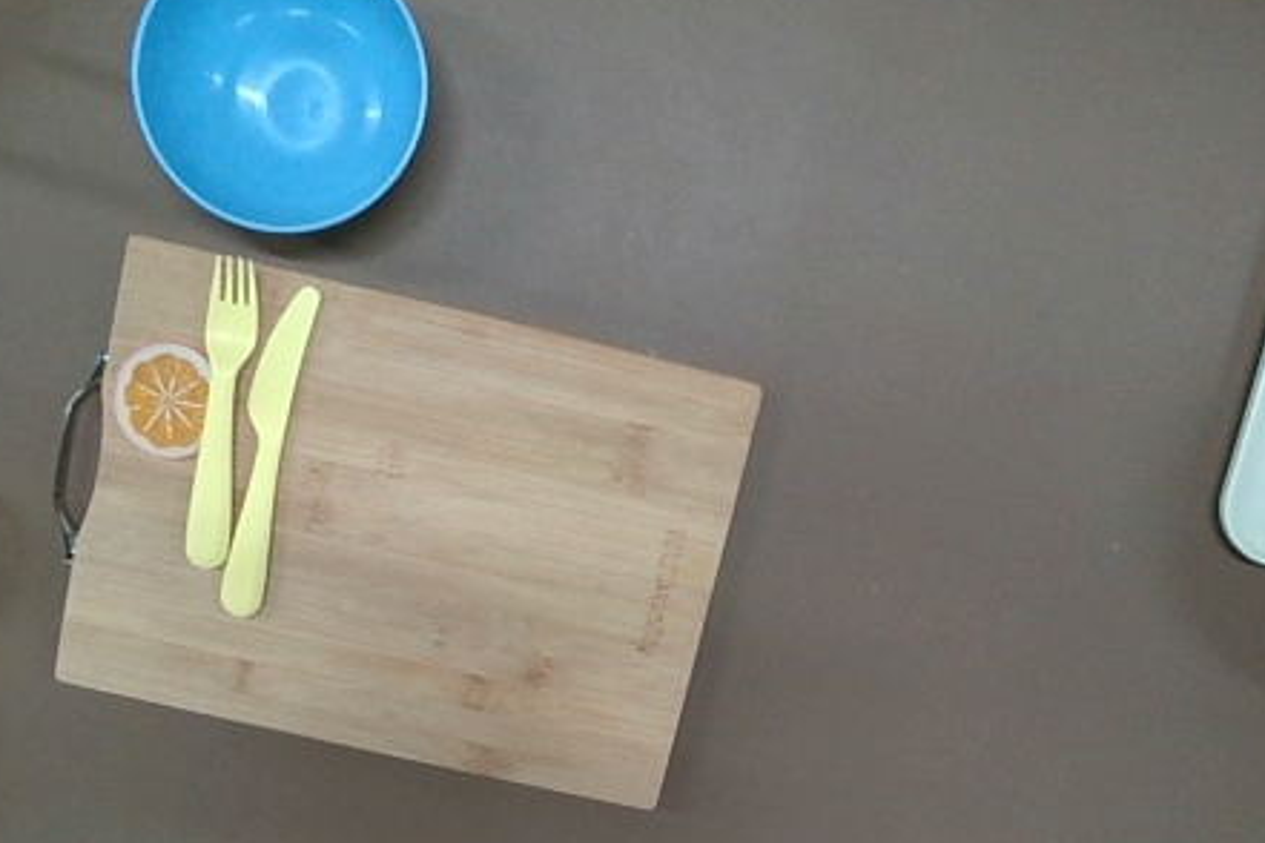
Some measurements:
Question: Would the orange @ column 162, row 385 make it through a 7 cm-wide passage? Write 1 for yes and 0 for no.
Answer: 1

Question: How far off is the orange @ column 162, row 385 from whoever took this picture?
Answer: ~56.3 cm

